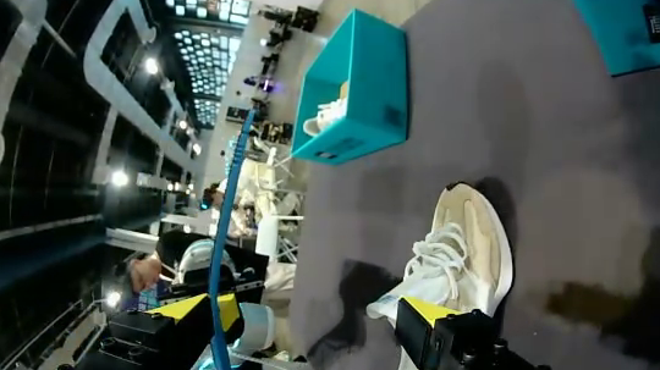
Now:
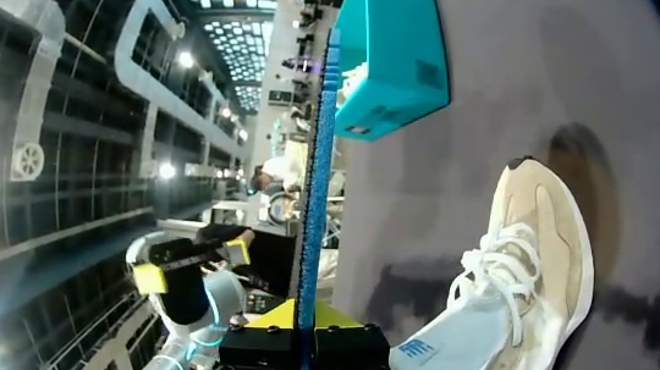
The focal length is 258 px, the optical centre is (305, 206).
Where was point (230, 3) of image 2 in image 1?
[203, 13]
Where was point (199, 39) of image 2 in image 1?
[167, 47]
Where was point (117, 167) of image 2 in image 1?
[72, 169]
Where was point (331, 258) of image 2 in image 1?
[286, 270]
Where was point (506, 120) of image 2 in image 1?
[449, 156]
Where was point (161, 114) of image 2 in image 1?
[121, 119]
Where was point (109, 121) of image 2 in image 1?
[69, 119]
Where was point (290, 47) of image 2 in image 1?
[254, 64]
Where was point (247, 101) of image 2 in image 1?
[204, 115]
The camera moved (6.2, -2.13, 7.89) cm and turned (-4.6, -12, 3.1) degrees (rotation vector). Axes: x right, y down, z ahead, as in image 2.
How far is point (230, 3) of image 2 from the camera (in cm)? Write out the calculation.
Match in image 1: (203, 13)
Lens distortion: too large to triangulate
Depth by eye ≈ 498.7 cm
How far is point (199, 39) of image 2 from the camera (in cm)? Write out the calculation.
Match in image 1: (167, 47)
Lens distortion: too large to triangulate
Depth by eye ≈ 619.8 cm
